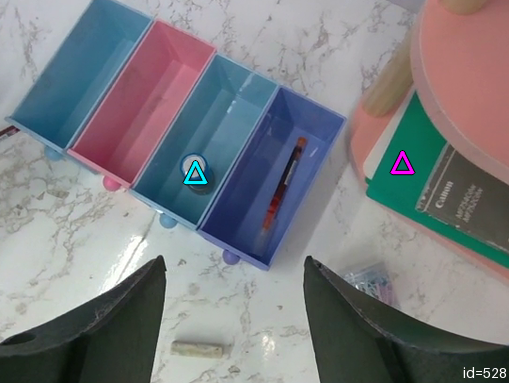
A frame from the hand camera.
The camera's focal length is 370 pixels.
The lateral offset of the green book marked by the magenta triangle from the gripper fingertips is 177 millimeters to the right.
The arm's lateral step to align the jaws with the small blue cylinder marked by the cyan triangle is 38 millimeters to the left.
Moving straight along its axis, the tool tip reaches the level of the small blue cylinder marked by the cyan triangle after 182 millimeters.
